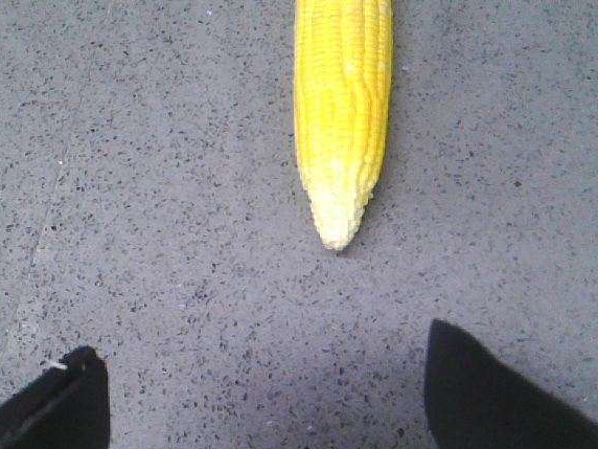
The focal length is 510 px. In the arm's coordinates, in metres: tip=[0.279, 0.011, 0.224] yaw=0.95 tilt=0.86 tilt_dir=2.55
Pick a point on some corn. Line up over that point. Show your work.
Corn: pixel (343, 44)
Going straight down, the gripper lands at: (284, 444)
Offset right in the image ≈ 0.035 m
Offset up in the image ≈ 0.170 m
Image right, in the arm's axes = (cos(yaw), sin(yaw)) = (cos(0.95), sin(0.95)) = (0.582, 0.813)
Image up, in the arm's axes = (-sin(yaw), cos(yaw)) = (-0.813, 0.582)
Move = offset right × image right + offset up × image up = 0.035 × (0.582, 0.813) + 0.170 × (-0.813, 0.582) = (-0.118, 0.127) m
New position = tip + move = (0.279, 0.011) + (-0.118, 0.127) = (0.161, 0.138) m
Length of the move = √((-0.118)² + 0.127²) = 0.173 m
Lined up to begin with (within 0.02 m)? 0.173 ≥ 0.02, so no
